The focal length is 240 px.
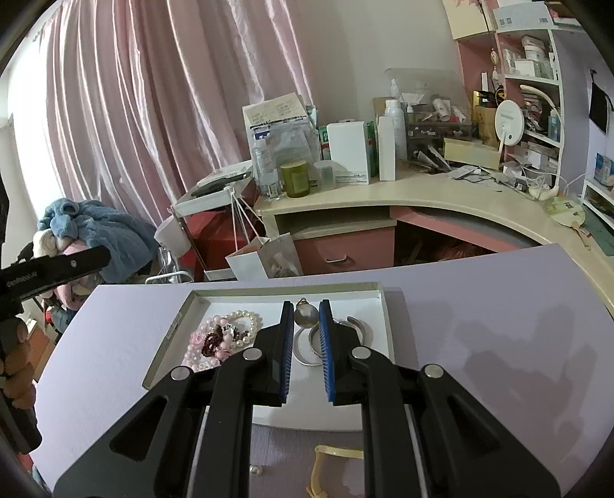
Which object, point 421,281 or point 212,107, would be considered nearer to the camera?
point 421,281

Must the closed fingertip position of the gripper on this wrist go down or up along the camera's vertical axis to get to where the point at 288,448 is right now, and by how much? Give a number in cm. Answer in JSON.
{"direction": "down", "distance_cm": 15.5}

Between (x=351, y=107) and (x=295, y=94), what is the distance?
0.273m

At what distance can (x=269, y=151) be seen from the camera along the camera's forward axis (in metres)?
0.606

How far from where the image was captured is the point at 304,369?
24.2cm

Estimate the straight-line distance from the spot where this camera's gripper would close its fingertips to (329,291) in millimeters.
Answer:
191

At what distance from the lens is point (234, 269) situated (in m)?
0.657

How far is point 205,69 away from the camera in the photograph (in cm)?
65.6

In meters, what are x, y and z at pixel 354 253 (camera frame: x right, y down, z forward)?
(0.148, 0.013, 0.728)

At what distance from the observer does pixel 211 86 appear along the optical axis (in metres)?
0.703

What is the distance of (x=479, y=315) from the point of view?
23.8 centimetres

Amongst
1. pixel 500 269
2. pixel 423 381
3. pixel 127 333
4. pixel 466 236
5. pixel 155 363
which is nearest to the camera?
pixel 423 381

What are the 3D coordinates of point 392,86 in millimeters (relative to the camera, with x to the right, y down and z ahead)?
(339, -648, 733)

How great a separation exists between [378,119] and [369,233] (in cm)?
33.9

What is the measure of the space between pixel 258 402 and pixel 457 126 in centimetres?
101.3

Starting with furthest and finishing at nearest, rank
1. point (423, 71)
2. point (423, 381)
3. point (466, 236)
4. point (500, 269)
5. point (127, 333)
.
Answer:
1. point (423, 71)
2. point (466, 236)
3. point (127, 333)
4. point (500, 269)
5. point (423, 381)

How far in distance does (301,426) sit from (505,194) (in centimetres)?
73.9

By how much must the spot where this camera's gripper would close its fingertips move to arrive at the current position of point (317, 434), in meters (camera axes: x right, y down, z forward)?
(0.010, 0.142, 0.047)

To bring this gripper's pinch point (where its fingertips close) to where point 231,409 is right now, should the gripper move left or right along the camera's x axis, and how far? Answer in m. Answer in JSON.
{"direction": "left", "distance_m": 0.021}

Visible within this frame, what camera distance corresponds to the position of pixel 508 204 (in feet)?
1.481

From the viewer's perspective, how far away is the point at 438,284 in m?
0.299

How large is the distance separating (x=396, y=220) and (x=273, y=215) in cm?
35.1

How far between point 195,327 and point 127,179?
102.9 cm

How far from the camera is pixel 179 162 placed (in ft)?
2.816

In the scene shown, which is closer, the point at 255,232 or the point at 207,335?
the point at 207,335

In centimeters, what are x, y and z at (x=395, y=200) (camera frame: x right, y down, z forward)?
(22.8, -12.5, 57.3)

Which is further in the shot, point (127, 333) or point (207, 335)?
point (127, 333)
